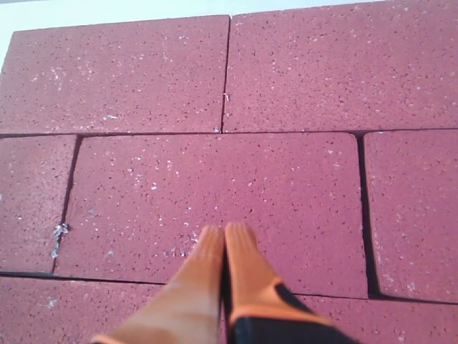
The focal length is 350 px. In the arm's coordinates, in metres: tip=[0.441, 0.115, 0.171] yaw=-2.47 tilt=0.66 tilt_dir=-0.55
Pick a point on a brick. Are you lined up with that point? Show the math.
Brick: pixel (346, 67)
Going straight down, the gripper lands at: (272, 251)
Error right in the picture ≈ 0.060 m
Error up in the picture ≈ 0.145 m
Picture right, in the arm's axes = (cos(yaw), sin(yaw)) = (cos(-2.47), sin(-2.47)) = (-0.783, -0.622)
Picture up, in the arm's axes = (-sin(yaw), cos(yaw)) = (0.622, -0.783)
Move = error right * picture right + error up * picture up = 0.060 * (-0.783, -0.622) + 0.145 * (0.622, -0.783) = (0.043, -0.151) m
New position = tip + move = (0.441, 0.115) + (0.043, -0.151) = (0.484, -0.036) m
Length of the move = sqrt(0.043^2 + (-0.151)^2) = 0.157 m
Lined up (within 0.02 m)? 0.157 >= 0.02, so no
